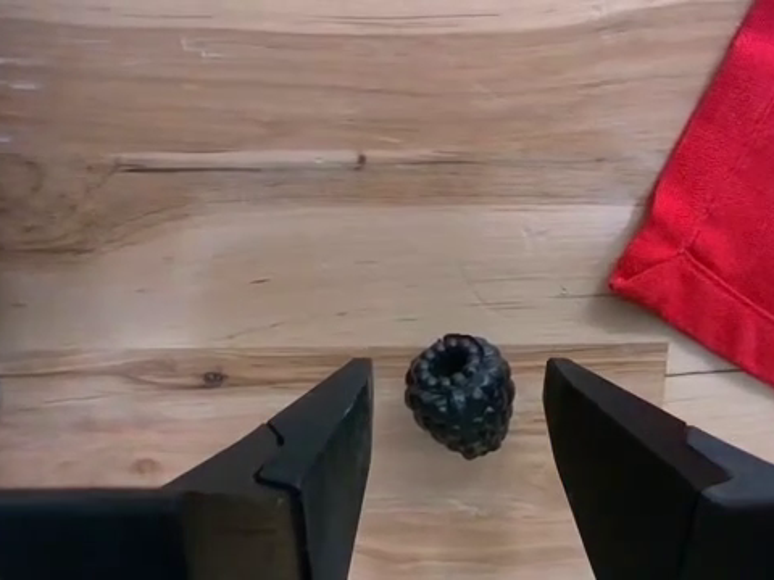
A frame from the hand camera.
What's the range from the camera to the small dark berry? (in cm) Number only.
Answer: 10.5
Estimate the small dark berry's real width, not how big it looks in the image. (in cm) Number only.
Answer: 2.6
